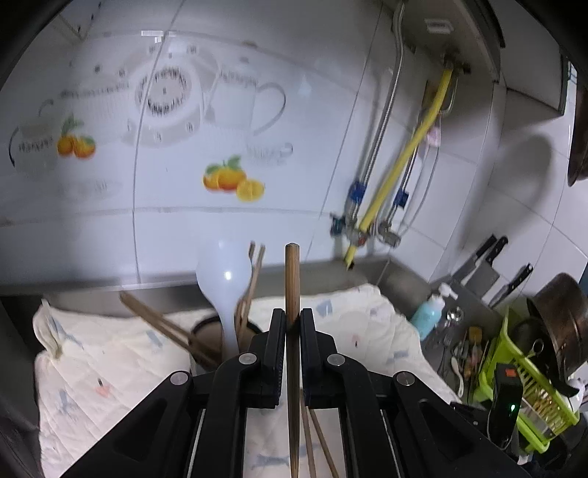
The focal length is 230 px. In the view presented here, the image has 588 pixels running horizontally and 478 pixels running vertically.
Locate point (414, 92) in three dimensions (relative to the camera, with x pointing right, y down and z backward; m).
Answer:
(0.288, -0.391, -0.383)

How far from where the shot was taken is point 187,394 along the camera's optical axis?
0.06 meters

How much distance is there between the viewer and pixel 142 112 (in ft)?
0.61

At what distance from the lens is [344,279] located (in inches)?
22.07

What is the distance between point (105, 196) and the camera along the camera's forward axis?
212mm

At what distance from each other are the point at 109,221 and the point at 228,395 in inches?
11.99

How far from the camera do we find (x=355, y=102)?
0.33 metres

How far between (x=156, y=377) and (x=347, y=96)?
1.840 feet

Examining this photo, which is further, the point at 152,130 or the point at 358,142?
the point at 358,142

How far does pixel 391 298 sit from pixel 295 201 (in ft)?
1.48

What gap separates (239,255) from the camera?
0.986 ft

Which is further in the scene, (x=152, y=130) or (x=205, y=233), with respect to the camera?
(x=205, y=233)

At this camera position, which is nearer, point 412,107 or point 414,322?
point 412,107

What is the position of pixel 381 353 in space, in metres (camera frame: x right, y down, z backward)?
(0.190, 0.215, -0.440)

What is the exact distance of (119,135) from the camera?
7.30 inches

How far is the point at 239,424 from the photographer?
2.06 inches

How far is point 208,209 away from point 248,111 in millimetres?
153
